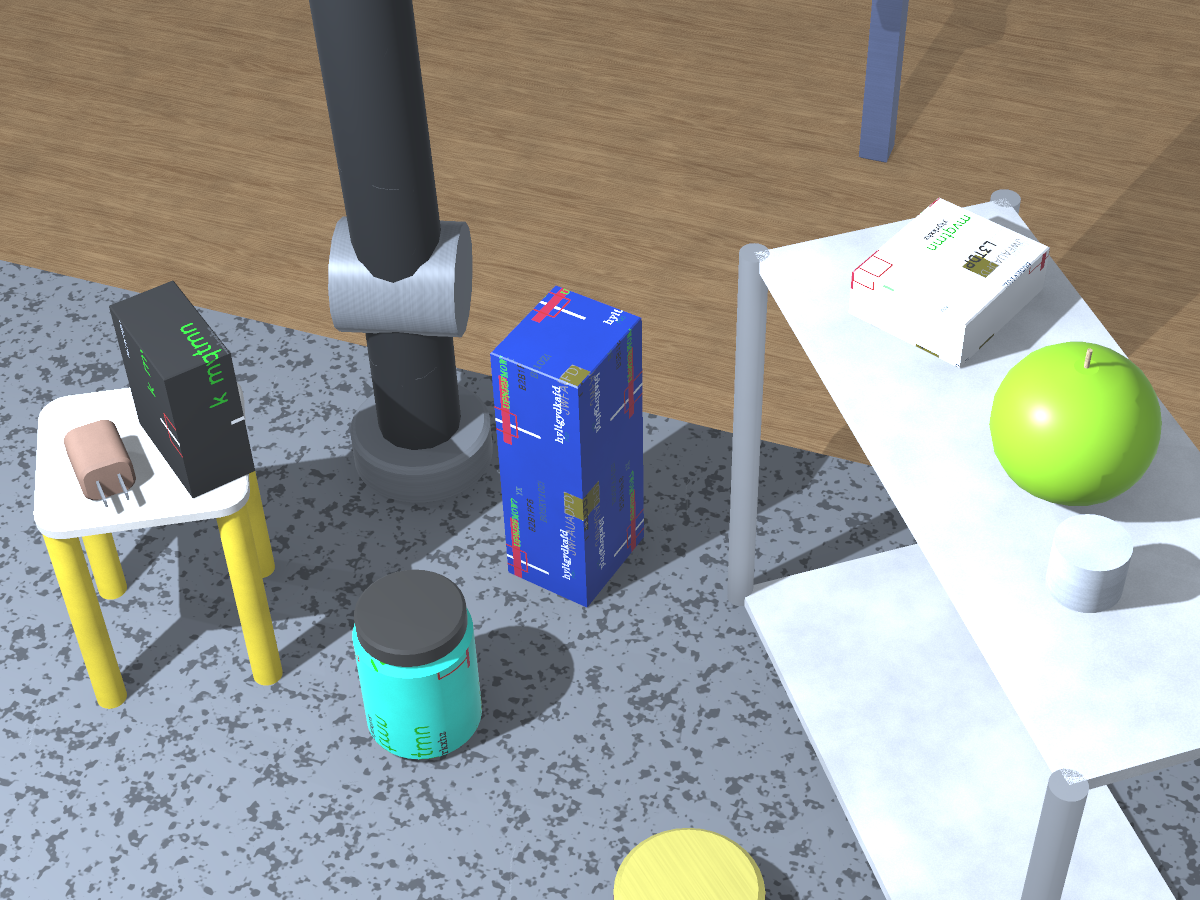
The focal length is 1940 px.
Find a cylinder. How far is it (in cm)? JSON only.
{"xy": [1088, 563], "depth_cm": 87.0}
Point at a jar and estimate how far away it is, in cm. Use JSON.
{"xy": [417, 664], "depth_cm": 112.7}
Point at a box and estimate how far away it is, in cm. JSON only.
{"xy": [570, 443], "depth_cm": 117.6}
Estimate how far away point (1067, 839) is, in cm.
83.3
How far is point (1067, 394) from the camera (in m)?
0.889
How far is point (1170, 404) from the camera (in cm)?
236.2
